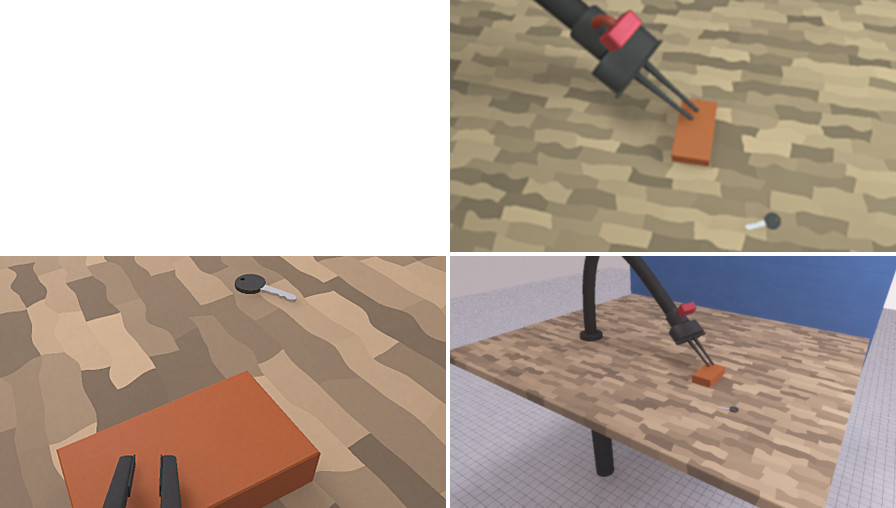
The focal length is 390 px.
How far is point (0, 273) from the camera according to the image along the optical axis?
1.156ft

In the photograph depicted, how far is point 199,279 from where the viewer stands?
1.098 ft

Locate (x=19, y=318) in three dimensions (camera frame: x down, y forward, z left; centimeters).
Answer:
(-5.2, 30.1, 17.0)

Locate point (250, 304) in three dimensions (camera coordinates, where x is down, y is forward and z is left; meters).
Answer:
(-0.062, 0.308, -0.020)

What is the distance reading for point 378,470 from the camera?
20.9 centimetres

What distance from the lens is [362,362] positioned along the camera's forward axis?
0.861 feet

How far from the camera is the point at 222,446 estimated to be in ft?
0.609

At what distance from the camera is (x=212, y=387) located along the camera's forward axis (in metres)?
0.211

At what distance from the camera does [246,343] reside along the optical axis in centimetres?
27.7

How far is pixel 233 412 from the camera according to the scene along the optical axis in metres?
0.200

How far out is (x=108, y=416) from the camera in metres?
0.232
